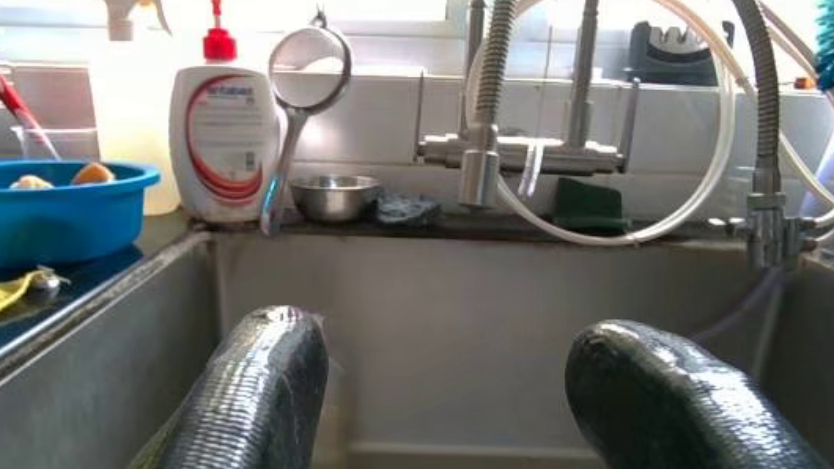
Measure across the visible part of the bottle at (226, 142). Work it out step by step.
True size ≈ 16.0 cm
Edges: (226, 30), (226, 221)
Size in pixels = 221 - 30 = 191 px
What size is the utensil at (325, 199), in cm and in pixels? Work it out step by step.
True size ≈ 7.5 cm
Edges: (293, 199), (376, 199)
Size in pixels = 376 - 293 = 83 px
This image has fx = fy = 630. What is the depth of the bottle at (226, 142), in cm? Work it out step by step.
Depth = focal length · true size / size in pixels = 630 · 16.0 / 191 = 52.8 cm
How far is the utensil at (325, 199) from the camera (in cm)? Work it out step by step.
Depth = focal length · true size / size in pixels = 630 · 7.5 / 83 = 56.9 cm
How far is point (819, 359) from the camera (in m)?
0.515
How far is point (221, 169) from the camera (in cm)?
54.4
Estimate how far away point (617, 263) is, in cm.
57.1
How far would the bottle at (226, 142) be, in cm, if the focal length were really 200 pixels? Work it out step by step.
Depth = focal length · true size / size in pixels = 200 · 16.0 / 191 = 16.8 cm
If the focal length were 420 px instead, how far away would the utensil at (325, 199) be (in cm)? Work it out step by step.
Depth = focal length · true size / size in pixels = 420 · 7.5 / 83 = 38.0 cm
